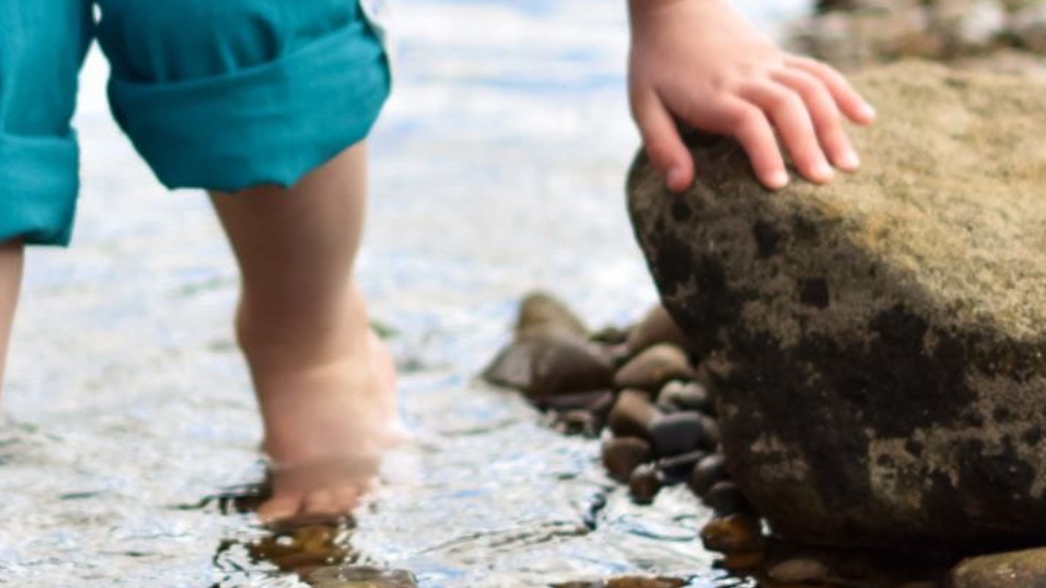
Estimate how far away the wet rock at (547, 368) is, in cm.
344.3
